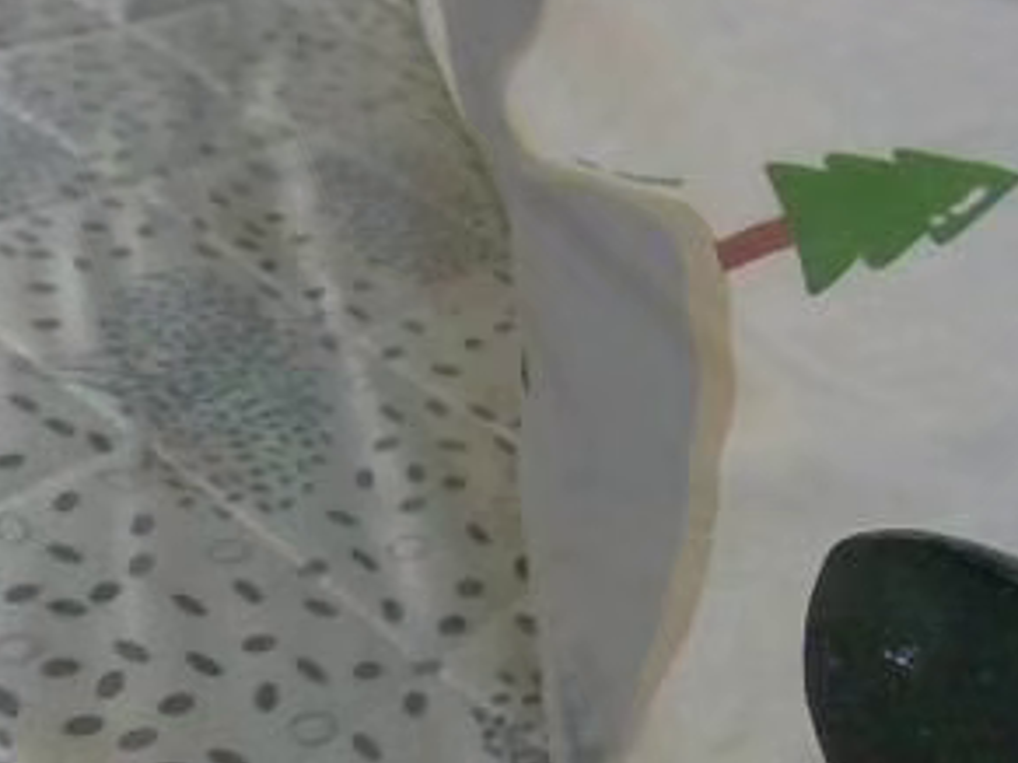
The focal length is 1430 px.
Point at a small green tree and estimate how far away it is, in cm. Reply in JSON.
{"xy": [883, 204], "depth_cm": 30.1}
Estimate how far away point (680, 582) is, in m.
0.29
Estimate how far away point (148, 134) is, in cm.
52.7
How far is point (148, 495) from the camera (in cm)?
36.9
